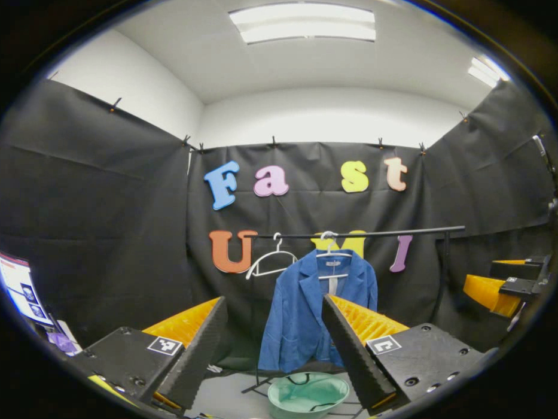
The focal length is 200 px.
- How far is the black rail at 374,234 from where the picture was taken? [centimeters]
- 51.8 cm.
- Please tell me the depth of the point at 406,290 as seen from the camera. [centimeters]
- 93.2 cm.
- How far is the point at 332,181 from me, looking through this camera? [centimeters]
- 109.5 cm.
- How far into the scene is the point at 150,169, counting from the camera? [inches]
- 33.6 in.
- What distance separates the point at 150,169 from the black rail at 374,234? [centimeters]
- 109.5 cm.
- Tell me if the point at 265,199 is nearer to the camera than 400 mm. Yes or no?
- No.
